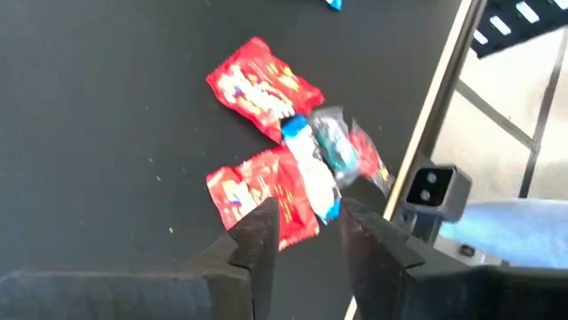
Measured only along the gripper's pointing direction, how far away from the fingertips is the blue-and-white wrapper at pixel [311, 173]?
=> around 12.6 cm
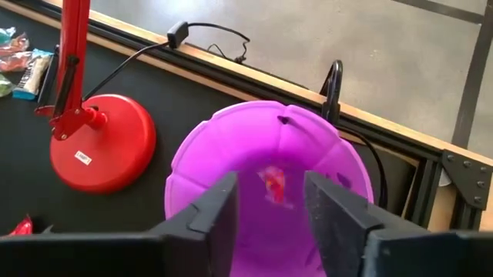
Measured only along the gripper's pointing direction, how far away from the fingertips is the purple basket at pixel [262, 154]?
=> around 21.3 cm
